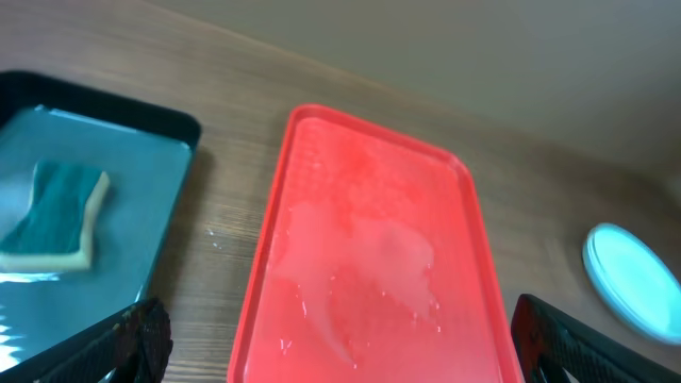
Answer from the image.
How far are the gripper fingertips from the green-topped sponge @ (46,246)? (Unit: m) 0.274 m
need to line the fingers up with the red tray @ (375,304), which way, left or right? right
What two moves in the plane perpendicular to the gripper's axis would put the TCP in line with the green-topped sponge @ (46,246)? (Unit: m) 0.222 m to the left; 0.077 m down
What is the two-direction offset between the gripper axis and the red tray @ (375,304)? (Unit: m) 0.036 m to the right; 0.195 m down
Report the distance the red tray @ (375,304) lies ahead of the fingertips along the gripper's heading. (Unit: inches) 8.0 in
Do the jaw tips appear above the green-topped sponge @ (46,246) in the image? no
